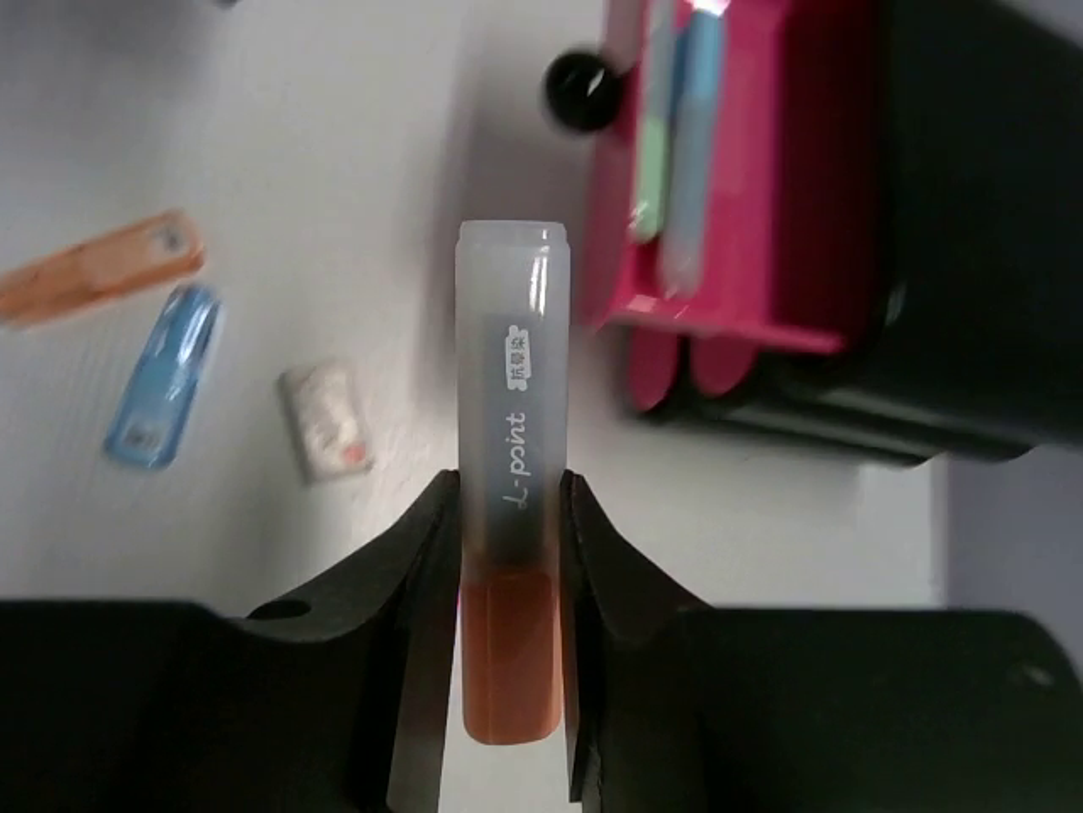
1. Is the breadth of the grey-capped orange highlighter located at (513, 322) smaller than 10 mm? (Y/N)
N
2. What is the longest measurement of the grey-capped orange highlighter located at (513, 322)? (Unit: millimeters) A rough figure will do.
111
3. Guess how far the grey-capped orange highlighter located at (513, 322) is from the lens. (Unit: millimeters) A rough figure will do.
135
